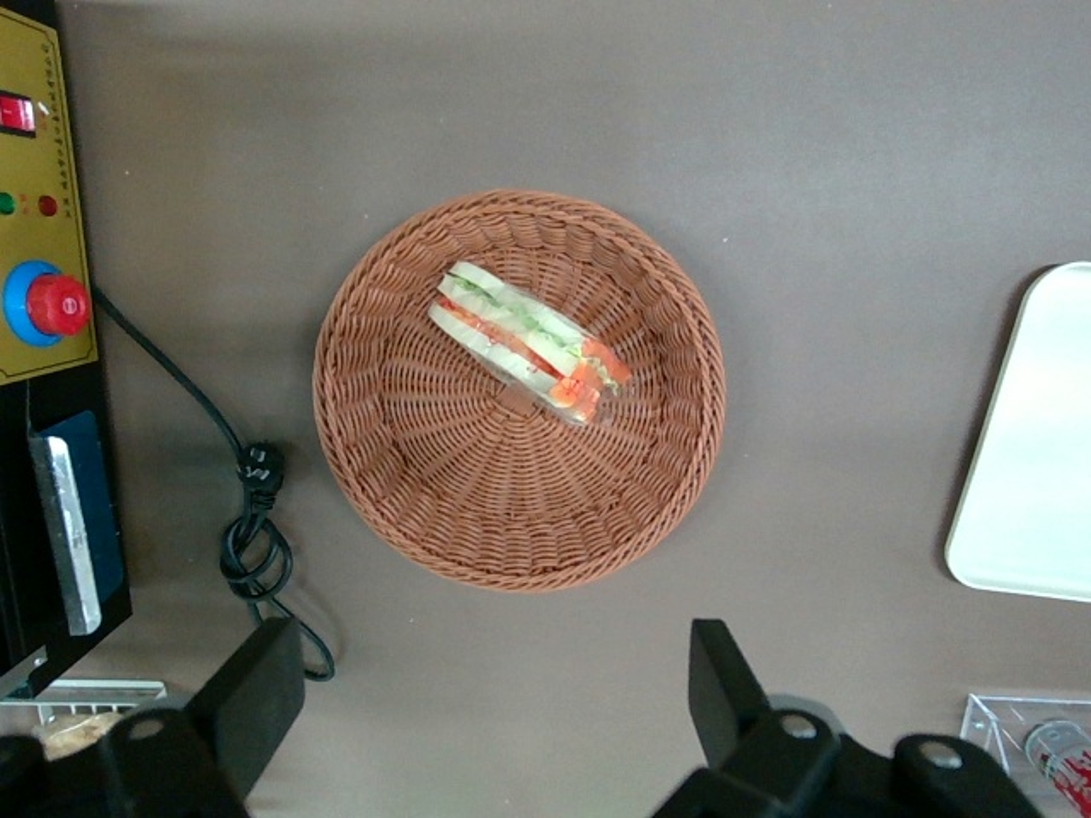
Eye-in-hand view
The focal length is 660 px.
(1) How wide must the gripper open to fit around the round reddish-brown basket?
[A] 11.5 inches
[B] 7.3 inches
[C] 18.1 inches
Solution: A
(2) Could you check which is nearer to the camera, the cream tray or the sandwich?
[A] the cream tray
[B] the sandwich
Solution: B
